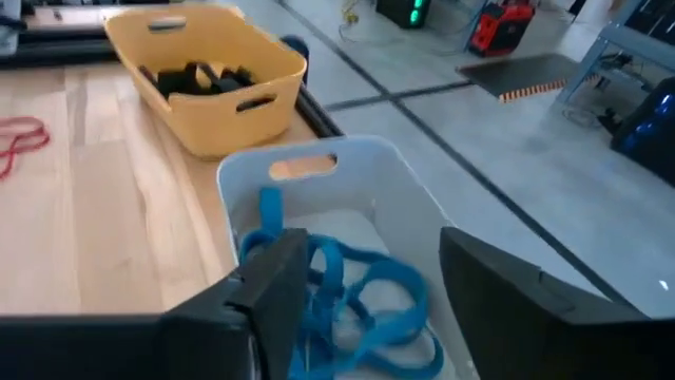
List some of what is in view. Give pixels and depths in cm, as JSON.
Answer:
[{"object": "grey basket", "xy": [316, 173], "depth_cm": 28.7}]

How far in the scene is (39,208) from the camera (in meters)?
0.281

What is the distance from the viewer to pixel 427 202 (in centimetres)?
24.9

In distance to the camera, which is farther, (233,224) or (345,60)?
(345,60)

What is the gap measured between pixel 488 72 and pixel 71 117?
2.845 meters

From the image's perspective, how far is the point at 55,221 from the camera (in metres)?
0.274

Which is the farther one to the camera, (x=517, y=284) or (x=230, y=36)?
(x=230, y=36)

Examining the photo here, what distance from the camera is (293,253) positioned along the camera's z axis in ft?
0.286

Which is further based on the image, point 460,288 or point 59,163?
point 59,163

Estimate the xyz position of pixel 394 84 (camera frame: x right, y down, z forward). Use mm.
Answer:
(386, -693, 2277)

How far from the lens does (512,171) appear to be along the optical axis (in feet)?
5.939

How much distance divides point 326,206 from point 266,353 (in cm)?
24.3

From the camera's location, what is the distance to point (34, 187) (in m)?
0.294

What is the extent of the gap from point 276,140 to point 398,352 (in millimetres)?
249

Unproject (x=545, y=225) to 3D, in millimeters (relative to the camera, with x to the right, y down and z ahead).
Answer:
(961, 165, 1568)

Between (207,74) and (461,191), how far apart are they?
4.734ft

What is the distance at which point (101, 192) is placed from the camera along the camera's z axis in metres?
0.302

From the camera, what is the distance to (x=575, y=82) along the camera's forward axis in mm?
2488
